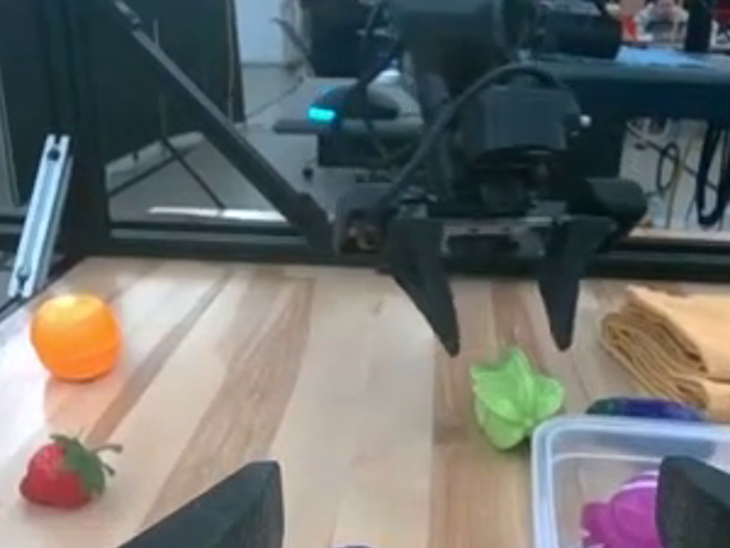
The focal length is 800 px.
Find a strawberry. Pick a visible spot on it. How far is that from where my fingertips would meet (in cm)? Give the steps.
Where the fingertips would meet: at (473, 489), depth ≈ 10.9 cm
Strawberry: at (66, 468), depth ≈ 36.5 cm
Forward = object depth - fingertip depth = 36.5 - 10.9 = 25.6 cm
Right of the fingertips ≈ -16.3 cm
Down from the fingertips ≈ 3.4 cm
Straight-line distance = √(forward² + right² + down²) = √(25.6² + (-16.3)² + 3.4²) = 30.5 cm
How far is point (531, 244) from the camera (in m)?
0.69
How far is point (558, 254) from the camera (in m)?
0.47
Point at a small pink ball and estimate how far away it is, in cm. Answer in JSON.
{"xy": [624, 546], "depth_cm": 31.4}
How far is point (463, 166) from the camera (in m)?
0.45
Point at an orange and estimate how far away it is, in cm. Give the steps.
Pixel: (79, 344)
Edges: (30, 338), (120, 338)
Apparent size = 120 - 30 = 90 px
True size ≈ 5.2 cm
Depth = focal length × true size / apparent size = 800 × 5.2 / 90 = 46.2 cm
